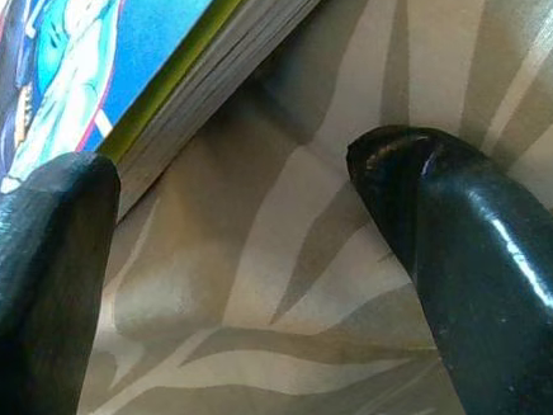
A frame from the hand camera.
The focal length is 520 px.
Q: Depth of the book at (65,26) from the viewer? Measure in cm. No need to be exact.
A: 12 cm
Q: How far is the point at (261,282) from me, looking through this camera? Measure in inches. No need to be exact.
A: 4 in
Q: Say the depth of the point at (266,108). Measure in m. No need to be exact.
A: 0.10 m
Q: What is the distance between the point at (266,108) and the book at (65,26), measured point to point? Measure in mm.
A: 61 mm
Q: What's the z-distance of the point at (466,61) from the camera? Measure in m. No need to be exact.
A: 0.08 m
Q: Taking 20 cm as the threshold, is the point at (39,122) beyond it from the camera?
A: nope
